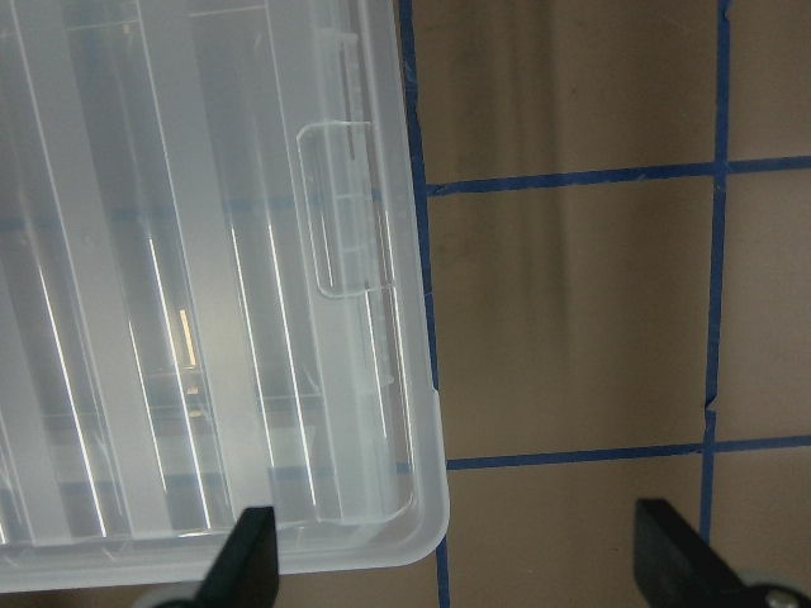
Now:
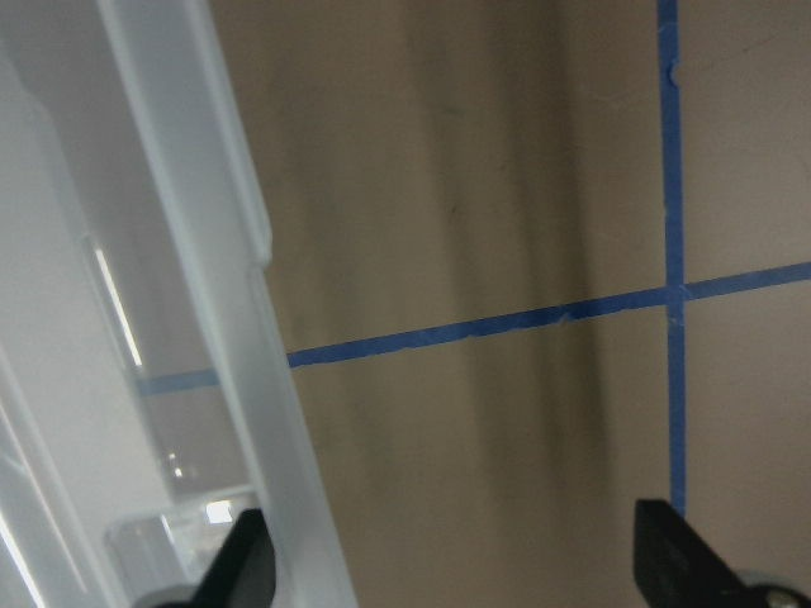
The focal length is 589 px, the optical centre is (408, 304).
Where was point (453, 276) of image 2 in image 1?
[568, 139]
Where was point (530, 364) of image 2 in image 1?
[614, 209]
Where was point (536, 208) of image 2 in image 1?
[629, 96]
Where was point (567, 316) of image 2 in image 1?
[643, 176]
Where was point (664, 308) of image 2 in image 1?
[712, 177]
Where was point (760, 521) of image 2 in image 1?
[774, 358]
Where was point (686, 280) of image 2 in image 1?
[728, 159]
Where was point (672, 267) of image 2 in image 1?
[718, 148]
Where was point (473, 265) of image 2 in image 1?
[583, 132]
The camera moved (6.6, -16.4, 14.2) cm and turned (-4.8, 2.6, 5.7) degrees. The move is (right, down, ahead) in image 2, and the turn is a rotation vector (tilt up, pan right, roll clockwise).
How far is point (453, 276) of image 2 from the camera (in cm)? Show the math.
In image 1: (568, 139)
Lens distortion: small
With the camera's turn undone = (568, 139) rotated by (4.8, -2.6, -5.7) degrees = (524, 72)
Disparity in y = 72 - 276 = -204 px
Pixels from centre = 72 - 304 = -232 px
Depth = (focal length · move down - pixels from centre · move ahead) / disparity = (589 · (-16.4) - (-232) · 14.2) / (-204) = (-9659.6 - (-3294.4)) / (-204) = -6365.2 / (-204) = 31.2 cm
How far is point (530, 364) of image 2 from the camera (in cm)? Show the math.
In image 1: (614, 209)
Lens distortion: small
With the camera's turn undone = (614, 209) rotated by (4.8, -2.6, -5.7) degrees = (575, 140)
Disparity in y = 140 - 364 = -224 px
Pixels from centre = 140 - 304 = -164 px
Depth = (focal length · move down - pixels from centre · move ahead) / disparity = (589 · (-16.4) - (-164) · 14.2) / (-224) = (-9659.6 - (-2328.8)) / (-224) = -7330.8 / (-224) = 32.7 cm
